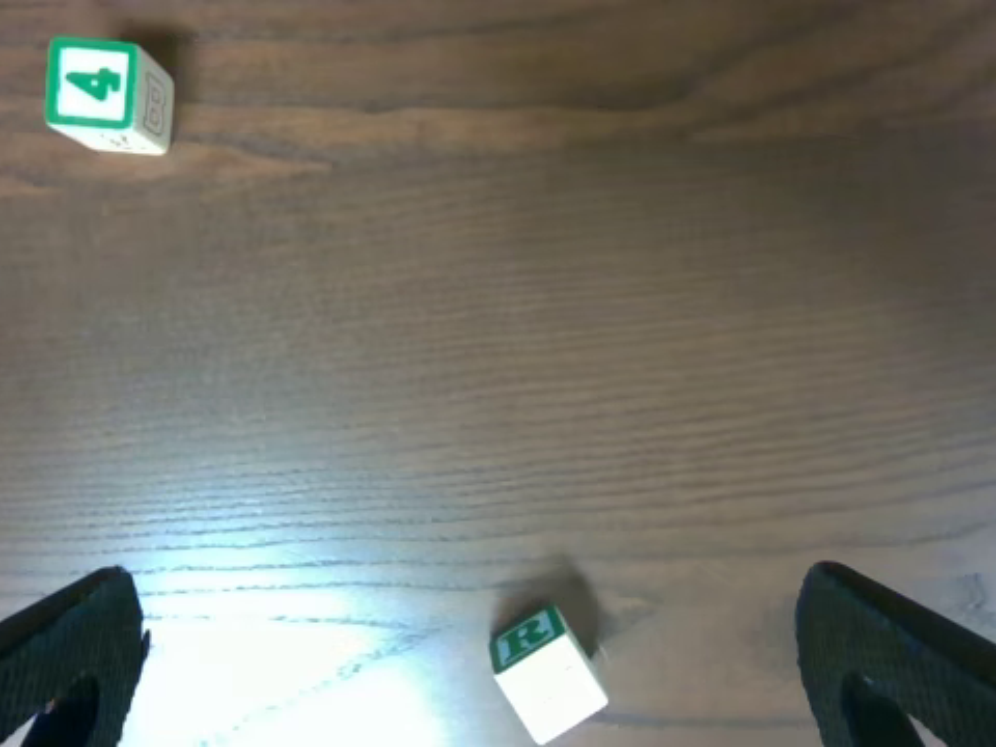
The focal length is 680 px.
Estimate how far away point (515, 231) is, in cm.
25.8
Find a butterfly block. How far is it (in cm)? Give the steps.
Location: (106, 84)
Edges: (105, 151), (114, 41)
Size in pixels = √((114 − 105)² + (151 − 41)²) = 110 px
Actual size ≈ 3.7 cm
Distance from the camera = focal length × actual size ÷ size in pixels = 680 × 3.7 ÷ 110 = 22.9 cm
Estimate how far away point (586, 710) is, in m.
0.235
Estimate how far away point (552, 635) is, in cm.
23.7
